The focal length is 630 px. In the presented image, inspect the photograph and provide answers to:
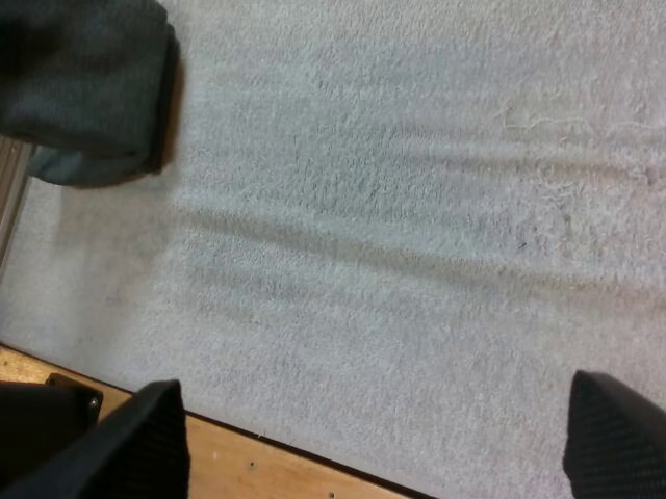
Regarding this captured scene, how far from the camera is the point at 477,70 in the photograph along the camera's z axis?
412mm

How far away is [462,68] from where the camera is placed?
0.42 metres

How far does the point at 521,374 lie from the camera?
35.5cm

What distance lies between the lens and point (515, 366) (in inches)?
14.09

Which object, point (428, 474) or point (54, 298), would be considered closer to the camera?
point (428, 474)

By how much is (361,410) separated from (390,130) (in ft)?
0.62

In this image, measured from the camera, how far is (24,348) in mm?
607

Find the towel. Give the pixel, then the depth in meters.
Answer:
(84, 84), 0.522 meters

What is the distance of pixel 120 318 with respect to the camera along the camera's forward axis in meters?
0.54

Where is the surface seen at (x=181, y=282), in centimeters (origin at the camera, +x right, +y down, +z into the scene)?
(-12.8, 1.9, 51.3)

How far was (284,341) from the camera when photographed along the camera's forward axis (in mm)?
446

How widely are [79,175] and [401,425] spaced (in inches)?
14.91

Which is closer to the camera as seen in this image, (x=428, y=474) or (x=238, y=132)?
(x=428, y=474)

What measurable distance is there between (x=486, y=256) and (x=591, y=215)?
6.2 centimetres

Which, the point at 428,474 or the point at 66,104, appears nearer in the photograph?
the point at 428,474

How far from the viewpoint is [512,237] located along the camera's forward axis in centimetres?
37.5

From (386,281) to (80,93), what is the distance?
0.30 meters

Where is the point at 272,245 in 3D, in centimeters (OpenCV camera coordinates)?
(-5.1, -1.0, 47.1)
